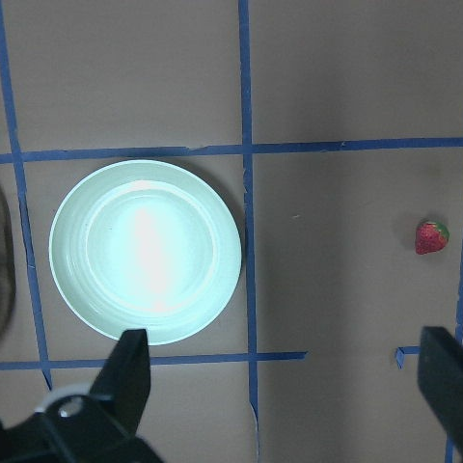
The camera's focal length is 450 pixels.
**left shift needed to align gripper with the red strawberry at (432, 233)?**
No

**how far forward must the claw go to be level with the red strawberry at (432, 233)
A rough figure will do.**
12 in

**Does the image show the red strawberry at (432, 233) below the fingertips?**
No

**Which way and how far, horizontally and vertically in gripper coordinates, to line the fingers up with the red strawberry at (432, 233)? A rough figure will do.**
7 in right and 1 in down

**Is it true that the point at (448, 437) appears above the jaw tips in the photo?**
No

